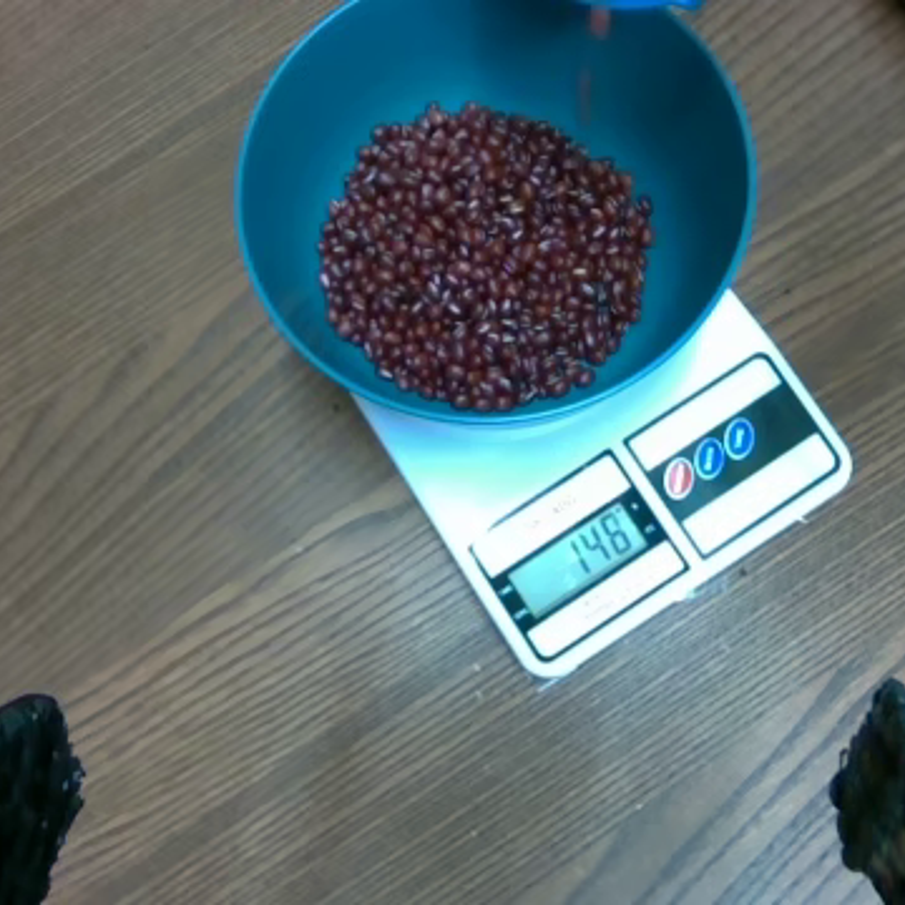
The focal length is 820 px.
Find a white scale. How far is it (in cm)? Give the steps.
Pixel: (597, 506)
Edge pixels: (449, 546), (772, 342)
Apparent span = √((772 − 449)² + (546 − 342)²) = 382 px
True span ≈ 15.2 cm
Distance from the camera = focal length × true span / apparent span = 820 × 15.2 / 382 = 32.6 cm
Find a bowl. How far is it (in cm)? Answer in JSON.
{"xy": [400, 54], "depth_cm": 30.2}
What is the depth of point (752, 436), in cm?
32.1
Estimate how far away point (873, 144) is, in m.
0.366
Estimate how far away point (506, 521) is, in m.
0.319
